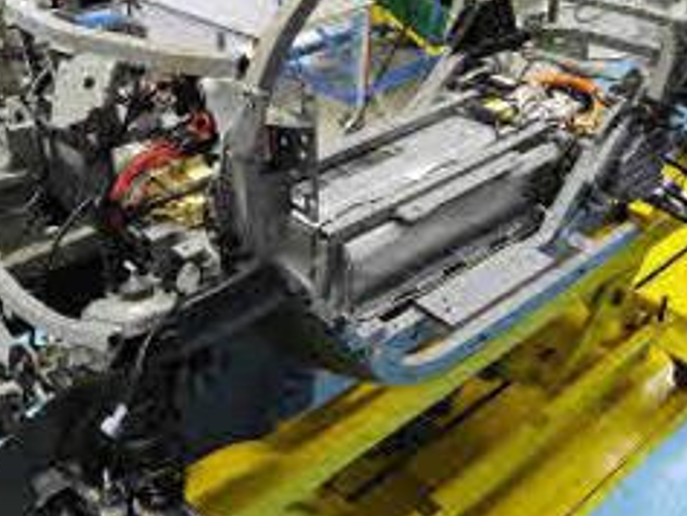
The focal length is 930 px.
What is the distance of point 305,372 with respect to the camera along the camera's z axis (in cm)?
234

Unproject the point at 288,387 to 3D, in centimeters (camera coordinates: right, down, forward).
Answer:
(-14, 32, 231)

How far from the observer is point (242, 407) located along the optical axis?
221 cm

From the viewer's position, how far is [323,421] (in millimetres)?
2699

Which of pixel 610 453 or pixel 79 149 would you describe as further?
pixel 610 453

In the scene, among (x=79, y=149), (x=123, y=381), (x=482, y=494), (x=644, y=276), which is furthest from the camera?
(x=644, y=276)

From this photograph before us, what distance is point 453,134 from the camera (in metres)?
3.18

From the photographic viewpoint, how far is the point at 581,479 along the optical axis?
327 centimetres

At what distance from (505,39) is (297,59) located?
2.71 m

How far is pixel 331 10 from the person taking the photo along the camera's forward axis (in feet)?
17.6

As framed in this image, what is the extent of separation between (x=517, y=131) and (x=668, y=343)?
1314mm

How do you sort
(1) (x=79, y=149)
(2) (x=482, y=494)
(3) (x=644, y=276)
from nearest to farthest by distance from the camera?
(1) (x=79, y=149) → (2) (x=482, y=494) → (3) (x=644, y=276)

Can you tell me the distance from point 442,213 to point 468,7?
109 cm

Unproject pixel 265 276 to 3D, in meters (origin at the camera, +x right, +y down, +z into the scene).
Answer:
(-0.17, 0.04, 2.04)

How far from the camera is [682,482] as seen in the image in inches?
132

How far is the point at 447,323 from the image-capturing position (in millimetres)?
2438

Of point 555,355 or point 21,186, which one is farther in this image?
point 555,355

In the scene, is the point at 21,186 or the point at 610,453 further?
the point at 610,453

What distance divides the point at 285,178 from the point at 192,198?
57 centimetres

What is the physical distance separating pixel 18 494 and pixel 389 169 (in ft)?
5.02

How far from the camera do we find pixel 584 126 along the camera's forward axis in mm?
3373

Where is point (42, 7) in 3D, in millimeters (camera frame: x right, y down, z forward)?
(-779, -649, 2403)

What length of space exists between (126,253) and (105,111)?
354 mm
